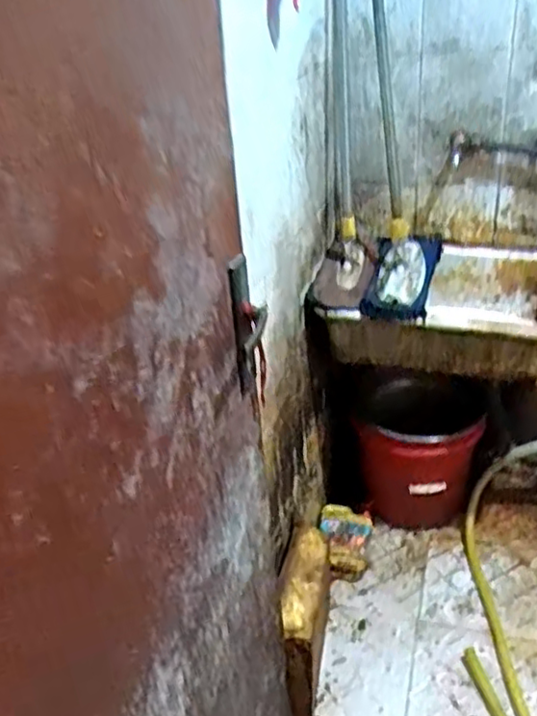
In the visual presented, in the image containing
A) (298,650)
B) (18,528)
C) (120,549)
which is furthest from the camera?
(298,650)

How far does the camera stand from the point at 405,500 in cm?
172.4

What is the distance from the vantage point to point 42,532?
1.685 feet

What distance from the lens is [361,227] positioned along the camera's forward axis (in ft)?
6.238

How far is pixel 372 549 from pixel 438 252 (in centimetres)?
81.9

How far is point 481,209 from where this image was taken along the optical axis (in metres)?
1.763

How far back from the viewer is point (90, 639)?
1.937ft

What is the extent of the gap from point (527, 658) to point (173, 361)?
1.231 m

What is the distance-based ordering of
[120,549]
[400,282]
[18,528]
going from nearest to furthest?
1. [18,528]
2. [120,549]
3. [400,282]

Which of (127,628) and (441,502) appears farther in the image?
(441,502)

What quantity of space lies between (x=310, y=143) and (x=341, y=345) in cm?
48.0

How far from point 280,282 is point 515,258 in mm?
735

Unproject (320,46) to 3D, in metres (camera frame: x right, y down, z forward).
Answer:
(0.123, -0.727, 1.576)

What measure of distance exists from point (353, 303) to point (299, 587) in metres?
0.667

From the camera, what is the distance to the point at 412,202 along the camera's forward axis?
1.827 metres

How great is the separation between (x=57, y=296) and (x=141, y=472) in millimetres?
227

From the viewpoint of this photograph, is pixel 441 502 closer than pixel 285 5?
No

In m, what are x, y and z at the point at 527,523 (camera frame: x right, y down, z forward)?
(0.726, 0.462, 1.862)

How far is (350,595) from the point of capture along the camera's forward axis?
1695mm

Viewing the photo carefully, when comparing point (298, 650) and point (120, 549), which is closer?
point (120, 549)

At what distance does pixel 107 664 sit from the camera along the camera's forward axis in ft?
2.044

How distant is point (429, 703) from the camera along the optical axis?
1418mm

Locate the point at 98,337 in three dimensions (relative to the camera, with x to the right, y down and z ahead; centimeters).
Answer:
(-14.3, -1.7, 57.0)
